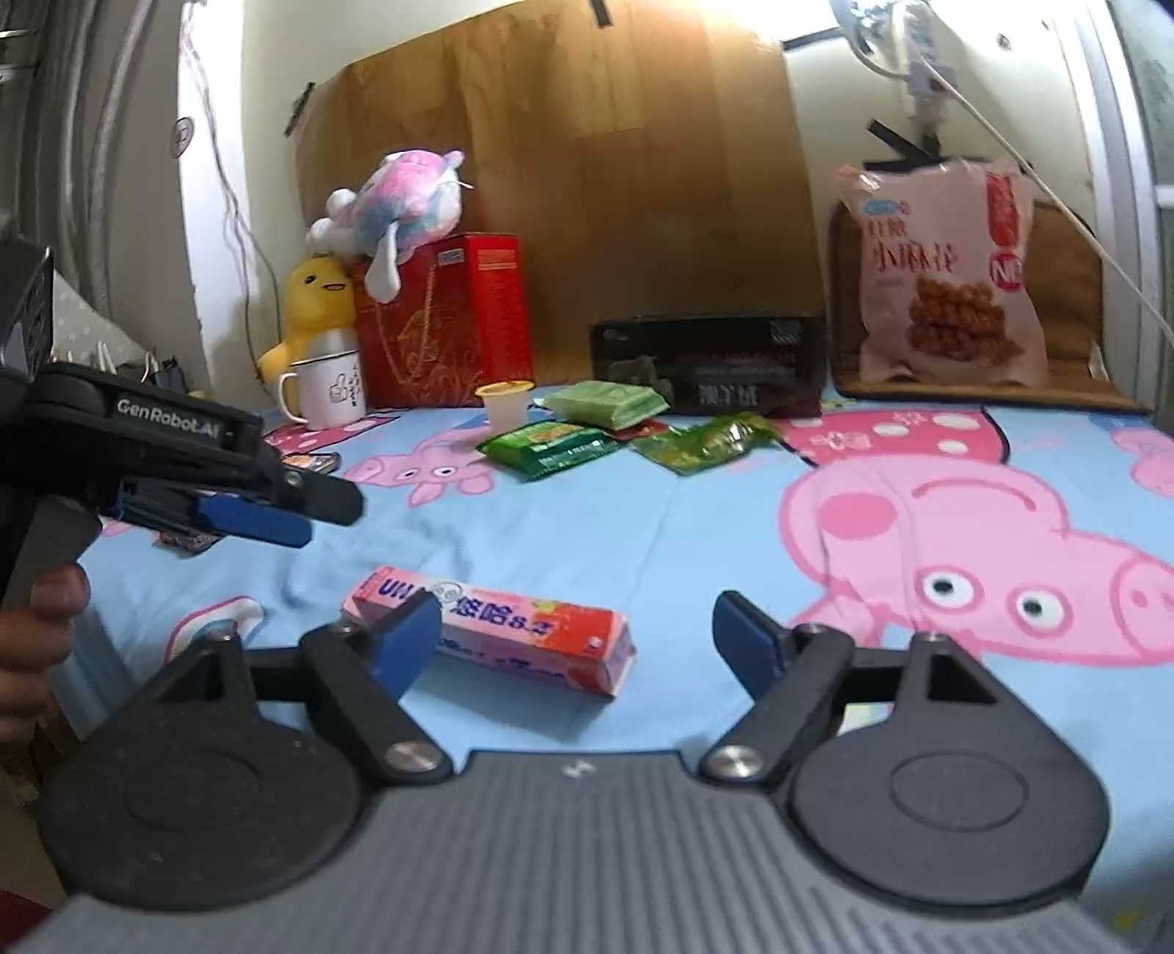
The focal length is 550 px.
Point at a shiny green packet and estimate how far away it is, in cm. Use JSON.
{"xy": [704, 439], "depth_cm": 36.1}
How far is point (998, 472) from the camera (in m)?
0.260
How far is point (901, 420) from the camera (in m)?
0.370
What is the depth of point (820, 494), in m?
0.277
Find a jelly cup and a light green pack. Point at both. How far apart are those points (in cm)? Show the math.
Jelly cup: pixel (503, 404), depth ≈ 43.6 cm
Light green pack: pixel (608, 404), depth ≈ 39.4 cm
Offset in the image plane ≈ 8.1 cm
Depth offset = 43.6 - 39.4 = 4.2 cm
Distance = √(offset in the image plane² + depth offset²) = √(8.1² + 4.2²) = 9.1 cm
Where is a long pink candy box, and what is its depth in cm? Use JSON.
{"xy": [513, 630], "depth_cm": 17.8}
